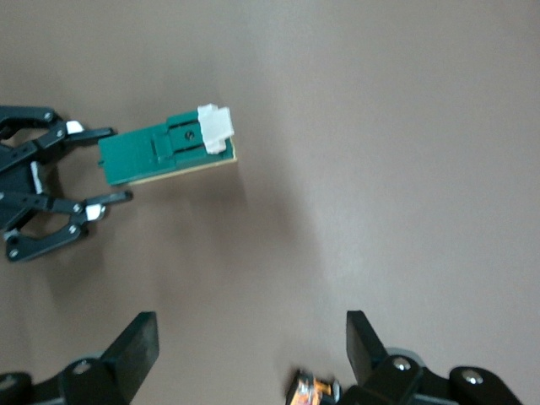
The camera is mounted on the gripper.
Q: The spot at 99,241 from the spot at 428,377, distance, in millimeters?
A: 317
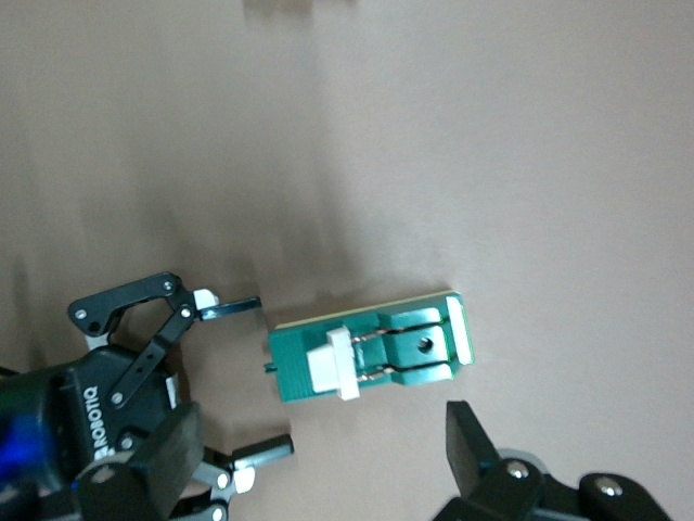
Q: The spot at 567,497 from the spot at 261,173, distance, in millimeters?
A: 240
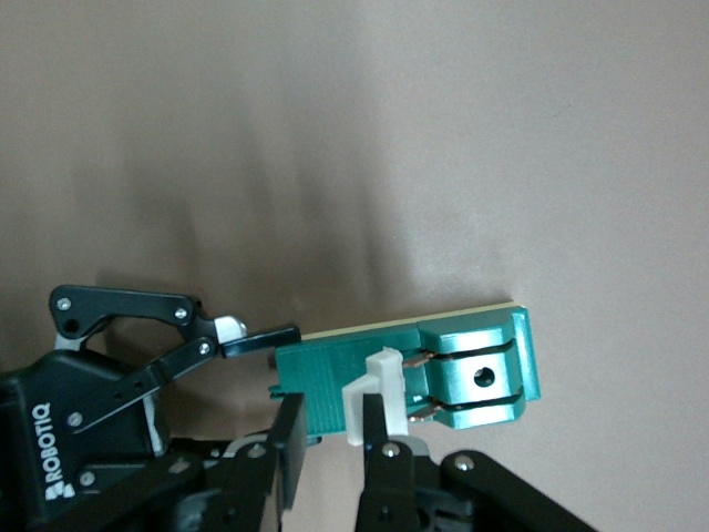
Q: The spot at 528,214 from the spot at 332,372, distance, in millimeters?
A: 126
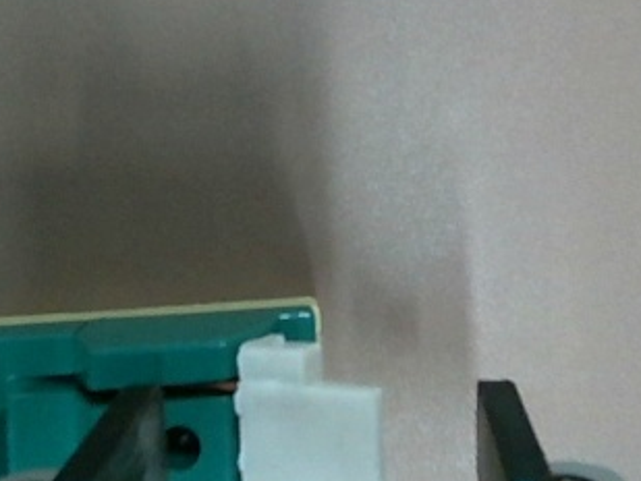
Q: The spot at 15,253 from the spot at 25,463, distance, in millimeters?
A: 53
